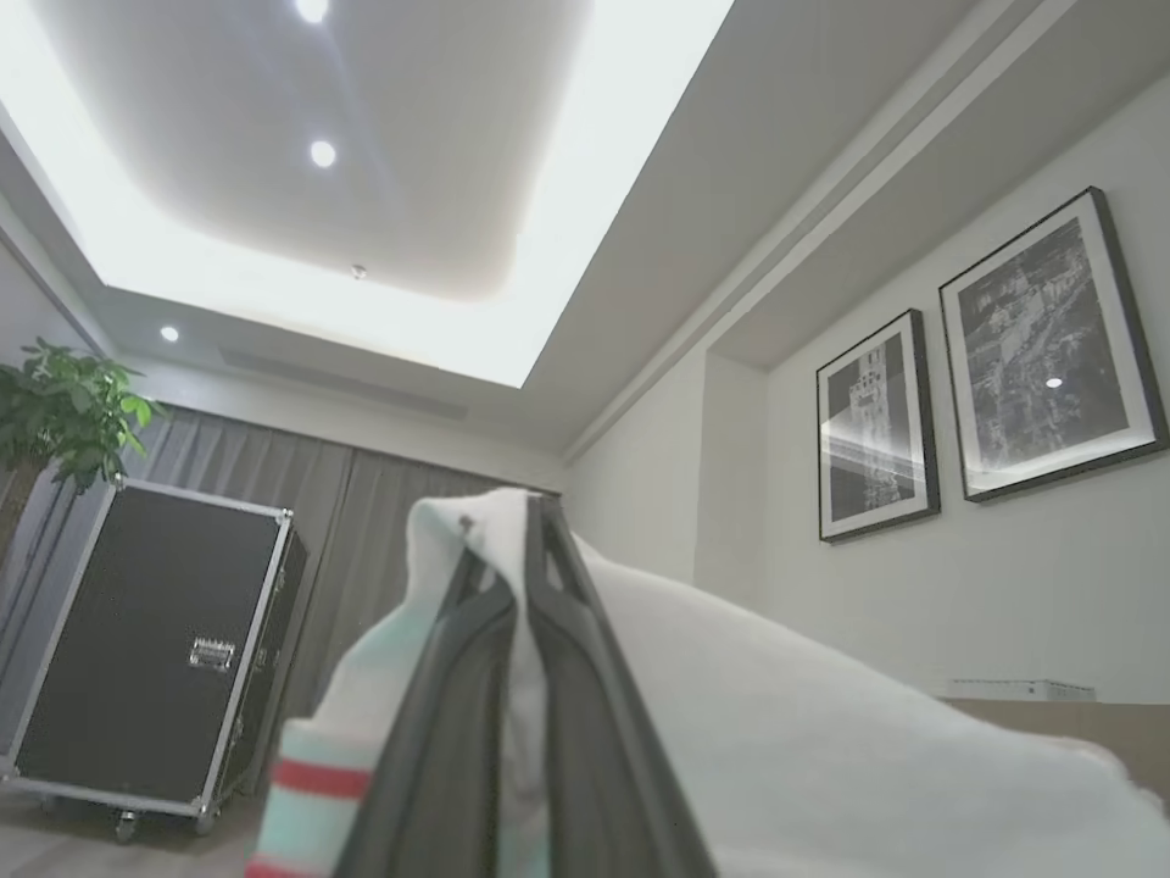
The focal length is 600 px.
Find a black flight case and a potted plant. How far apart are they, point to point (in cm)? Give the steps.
Black flight case: at (151, 646), depth: about 225.3 cm
Potted plant: at (54, 414), depth: about 263.1 cm
Offset in the image plane: about 115.3 cm
Depth offset = 263.1 - 225.3 = 37.8 cm
Straight-line distance = sqrt(offset in the image plane^2 + depth offset^2) = sqrt(115.3^2 + 37.8^2) = 121.3 cm
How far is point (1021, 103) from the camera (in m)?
1.31
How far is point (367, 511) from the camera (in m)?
3.75
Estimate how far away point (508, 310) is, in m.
2.88
